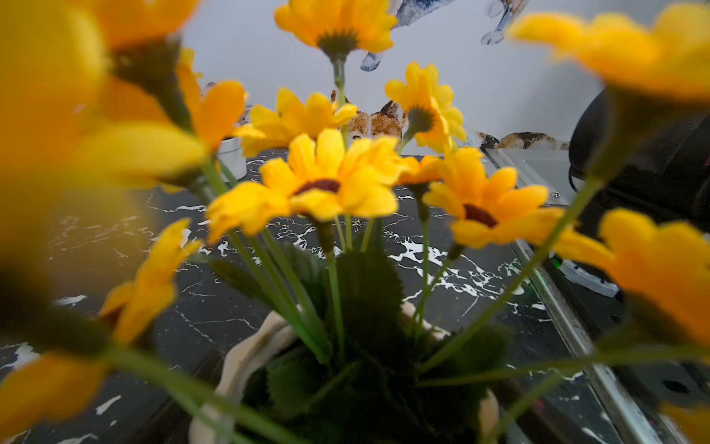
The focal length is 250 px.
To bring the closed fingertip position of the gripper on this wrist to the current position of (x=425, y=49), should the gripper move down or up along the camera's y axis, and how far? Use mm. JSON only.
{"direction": "up", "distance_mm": 310}

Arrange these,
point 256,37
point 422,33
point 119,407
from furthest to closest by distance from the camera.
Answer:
point 256,37 > point 422,33 > point 119,407

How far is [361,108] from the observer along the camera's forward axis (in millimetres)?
472

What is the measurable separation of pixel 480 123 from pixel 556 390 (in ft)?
1.36

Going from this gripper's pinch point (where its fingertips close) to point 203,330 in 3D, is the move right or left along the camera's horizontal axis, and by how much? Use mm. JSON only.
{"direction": "left", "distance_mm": 102}

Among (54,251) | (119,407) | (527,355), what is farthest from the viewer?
(54,251)

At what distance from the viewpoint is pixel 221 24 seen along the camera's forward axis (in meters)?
0.44

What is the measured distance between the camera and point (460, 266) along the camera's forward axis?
0.747 ft

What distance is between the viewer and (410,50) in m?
0.41

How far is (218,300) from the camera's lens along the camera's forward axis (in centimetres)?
19.7

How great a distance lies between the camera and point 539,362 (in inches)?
6.27

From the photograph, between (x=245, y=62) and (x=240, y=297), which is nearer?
(x=240, y=297)

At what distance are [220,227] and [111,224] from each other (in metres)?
0.33

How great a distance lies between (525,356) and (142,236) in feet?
1.17

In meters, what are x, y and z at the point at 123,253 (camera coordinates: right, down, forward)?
(-0.220, 0.033, 0.244)

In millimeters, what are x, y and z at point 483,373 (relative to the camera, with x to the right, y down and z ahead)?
(46, 50, 84)

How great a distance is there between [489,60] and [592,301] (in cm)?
37.0

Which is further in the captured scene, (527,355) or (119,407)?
(527,355)

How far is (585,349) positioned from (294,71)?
0.51m

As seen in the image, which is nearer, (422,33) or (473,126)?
(422,33)

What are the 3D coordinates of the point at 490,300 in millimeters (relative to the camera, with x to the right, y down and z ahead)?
(115, 62, 198)

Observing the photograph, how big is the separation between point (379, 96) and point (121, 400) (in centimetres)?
47.7

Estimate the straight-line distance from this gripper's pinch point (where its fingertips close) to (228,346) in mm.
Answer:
111

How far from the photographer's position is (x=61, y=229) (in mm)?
272

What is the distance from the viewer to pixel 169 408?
6.5cm

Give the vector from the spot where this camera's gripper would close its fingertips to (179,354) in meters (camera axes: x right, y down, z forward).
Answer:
(-0.111, 0.034, 0.068)

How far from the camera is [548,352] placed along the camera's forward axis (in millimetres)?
165
